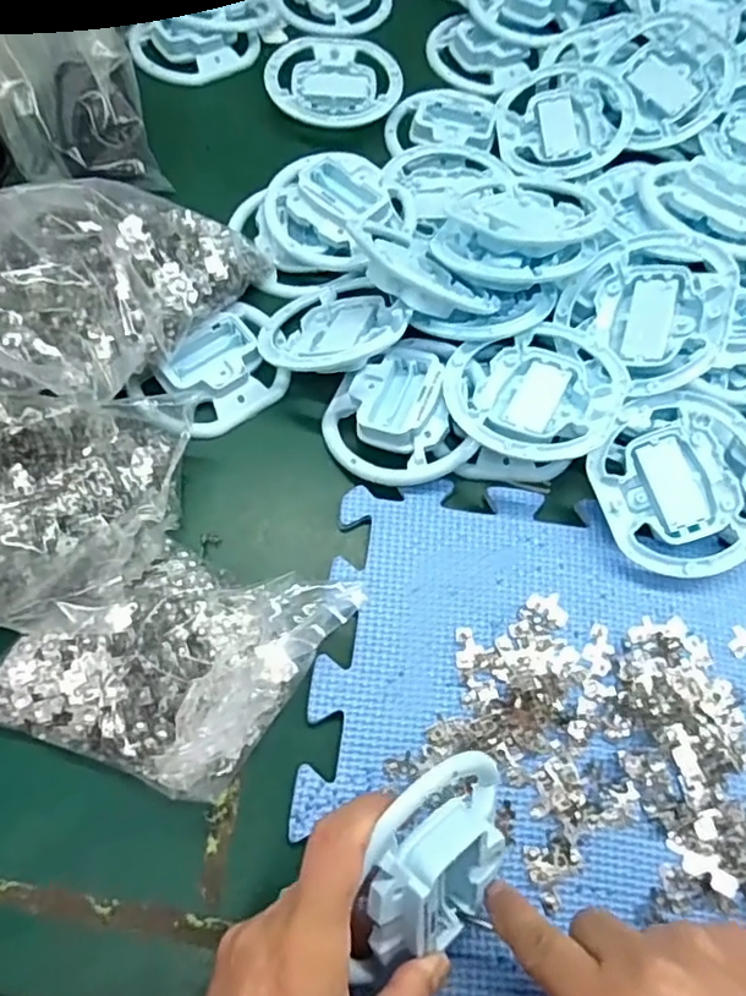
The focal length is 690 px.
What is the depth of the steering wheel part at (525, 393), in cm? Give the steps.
Opposite edges: (442, 390), (628, 390)
Actual span: about 10.9 cm
Span in pixels = 628 - 442 = 186 px
Depth = focal length * actual span / span in pixels = 690 * 10.9 / 186 = 40.4 cm
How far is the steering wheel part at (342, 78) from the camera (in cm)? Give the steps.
Opposite edges: (263, 80), (404, 85)
Actual span: about 11.3 cm
Span in pixels = sqrt((404 - 263)^2 + (85 - 80)^2) = 141 px
Depth = focal length * actual span / span in pixels = 690 * 11.3 / 141 = 55.3 cm
